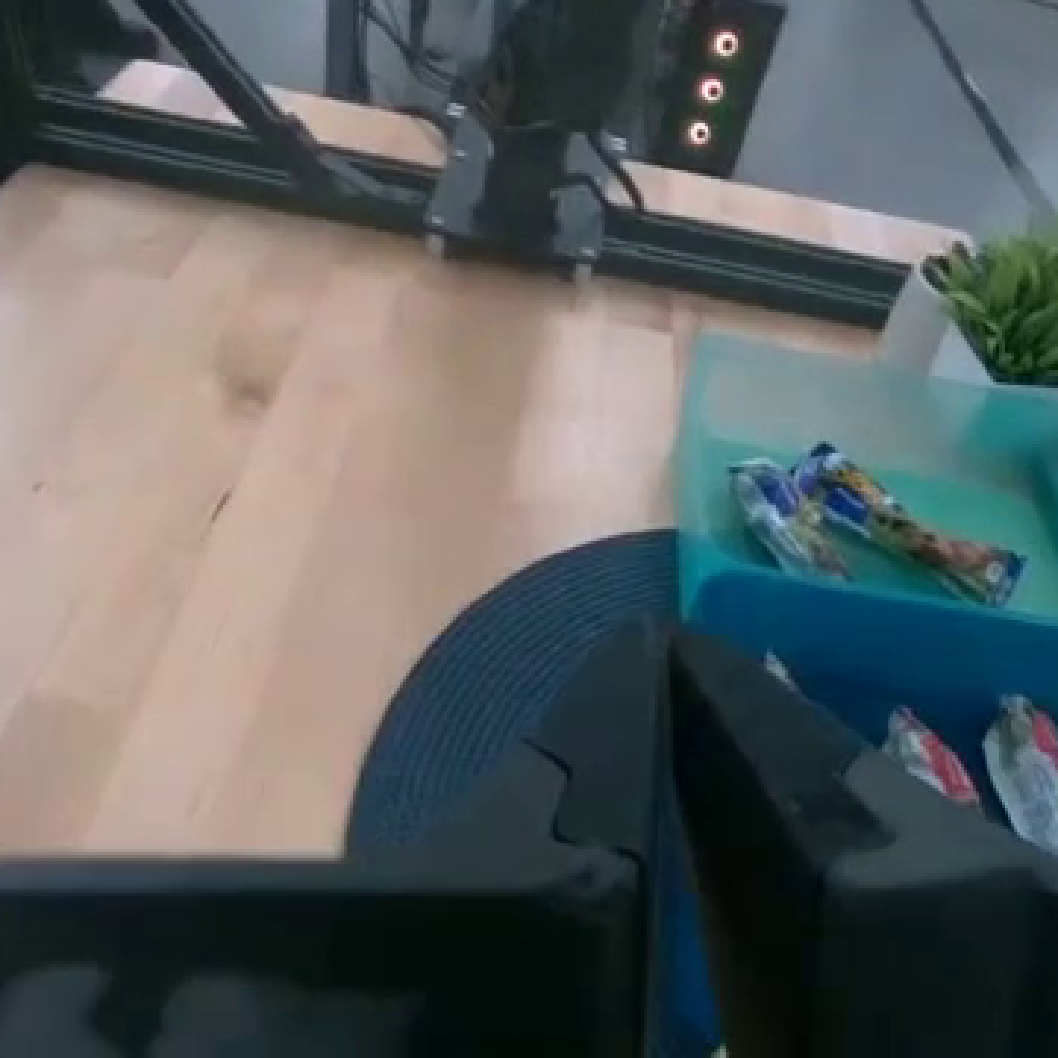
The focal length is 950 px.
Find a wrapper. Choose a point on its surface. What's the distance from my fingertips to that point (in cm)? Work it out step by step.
Where the fingertips would meet: at (657, 684), depth ≈ 10.9 cm
Wrapper: at (974, 568), depth ≈ 53.1 cm
Forward = object depth − fingertip depth = 53.1 − 10.9 = 42.2 cm
Right of the fingertips ≈ 21.9 cm
Down from the fingertips ≈ 0.7 cm
Total distance = √(forward² + right² + down²) = √(42.2² + 21.9² + 0.7²) = 47.5 cm
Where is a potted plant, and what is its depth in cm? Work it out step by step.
Location: (1021, 318)
Edges: (1004, 383), (1037, 231)
Span in the image = √((1037 − 1004)² + (383 − 231)²) = 156 px
Actual span ≈ 9.3 cm
Depth = focal length × actual span ÷ span in the image = 950 × 9.3 ÷ 156 = 56.6 cm
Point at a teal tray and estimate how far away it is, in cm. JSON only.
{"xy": [1000, 468], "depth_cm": 62.7}
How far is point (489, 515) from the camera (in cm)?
52.9
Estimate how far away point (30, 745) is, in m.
0.387
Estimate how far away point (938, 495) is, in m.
0.612
